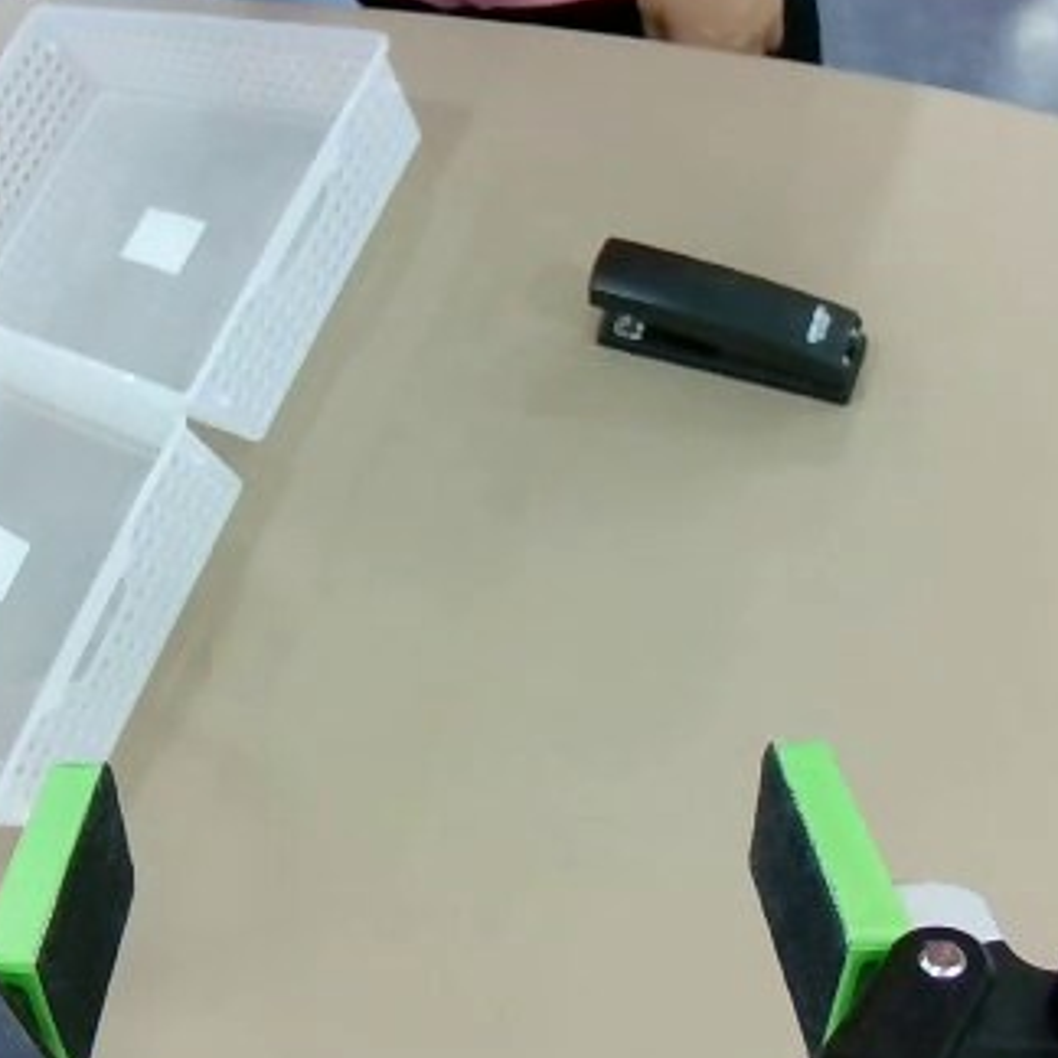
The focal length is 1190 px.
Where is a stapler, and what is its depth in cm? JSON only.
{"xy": [723, 318], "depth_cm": 46.8}
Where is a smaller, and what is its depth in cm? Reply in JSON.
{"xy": [354, 128], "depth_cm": 56.3}
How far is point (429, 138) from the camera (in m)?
0.63
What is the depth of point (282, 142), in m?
0.67
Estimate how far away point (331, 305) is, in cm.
60.8
